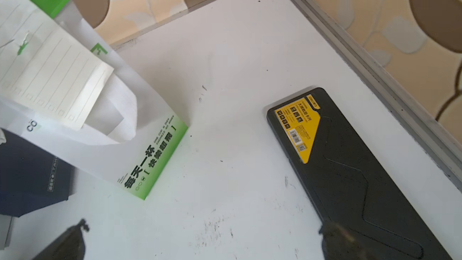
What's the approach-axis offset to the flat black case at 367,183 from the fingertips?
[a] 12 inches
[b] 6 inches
b

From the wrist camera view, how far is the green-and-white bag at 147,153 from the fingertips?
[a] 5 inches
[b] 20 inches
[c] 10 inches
c

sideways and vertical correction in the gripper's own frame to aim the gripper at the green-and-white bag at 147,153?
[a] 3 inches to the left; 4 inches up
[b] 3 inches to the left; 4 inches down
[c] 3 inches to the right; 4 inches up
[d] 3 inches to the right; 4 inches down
b

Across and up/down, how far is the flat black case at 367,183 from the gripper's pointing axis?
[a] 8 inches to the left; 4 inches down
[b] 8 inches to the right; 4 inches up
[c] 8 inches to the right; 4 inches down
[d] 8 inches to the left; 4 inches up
c

